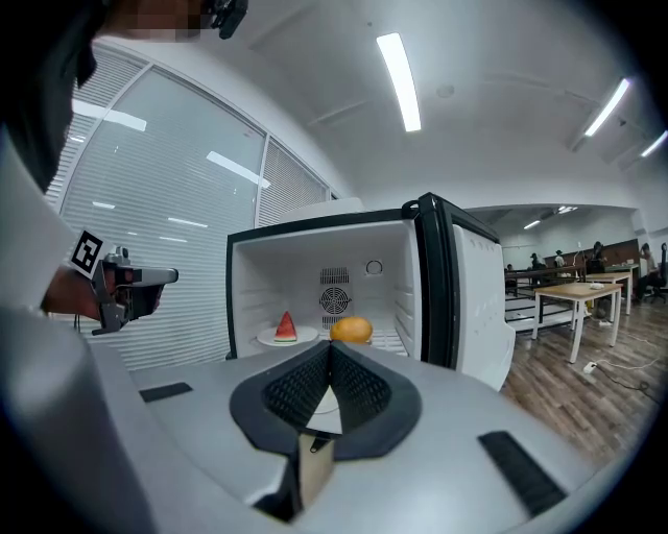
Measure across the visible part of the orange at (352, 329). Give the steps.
True size: about 8.3 cm
Edge pixels: (331, 326), (371, 332)
Apparent size = sqrt((371 - 331)^2 + (332 - 326)^2) = 40 px
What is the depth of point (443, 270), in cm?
18.8
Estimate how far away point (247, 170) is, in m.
0.964
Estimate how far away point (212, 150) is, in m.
0.713
